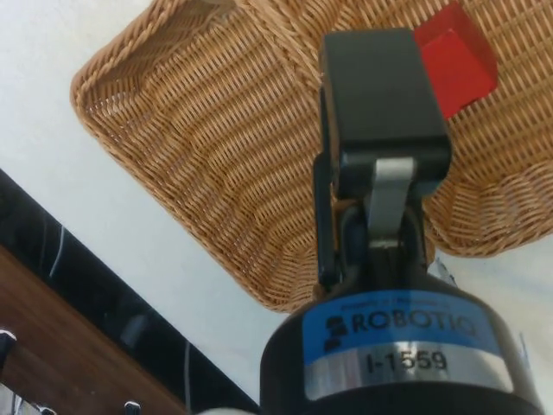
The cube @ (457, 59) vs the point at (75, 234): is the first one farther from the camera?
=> no
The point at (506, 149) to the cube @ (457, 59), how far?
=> About 11.5cm.
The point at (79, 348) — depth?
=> I'd estimate 89.5cm.
